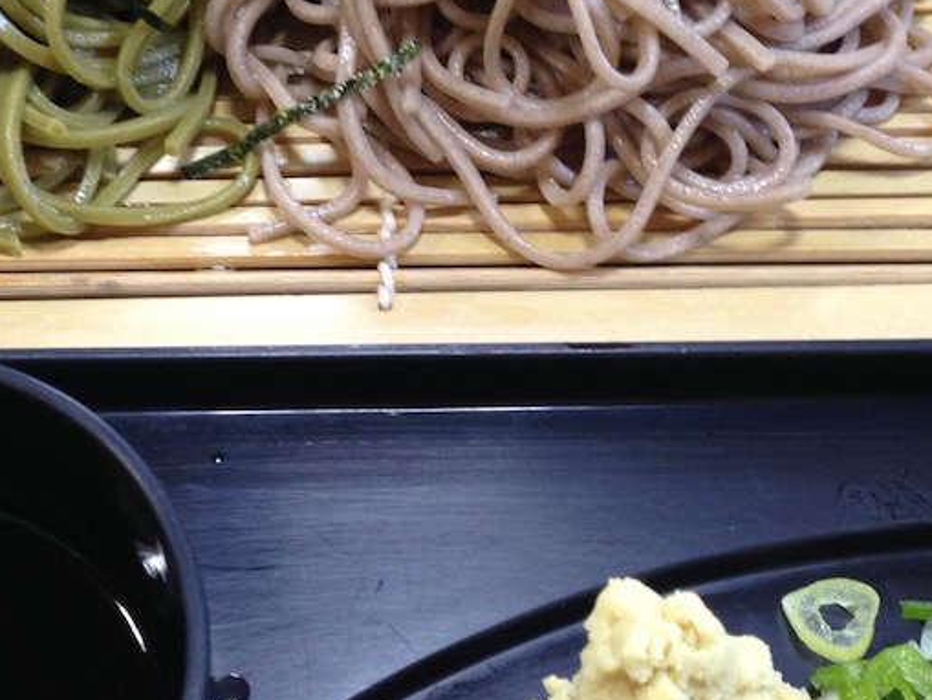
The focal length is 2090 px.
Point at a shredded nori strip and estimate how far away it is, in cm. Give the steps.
Location: (301, 110)
Opposite edges: (182, 176), (420, 46)
Span in the image = √((420 - 182)² + (176 - 46)²) = 271 px
Real span ≈ 3.9 cm
Depth = focal length × real span / span in the image = 2090 × 3.9 / 271 = 30.1 cm
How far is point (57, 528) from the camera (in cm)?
24.7
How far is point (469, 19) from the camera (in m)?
0.307
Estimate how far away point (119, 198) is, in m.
0.302
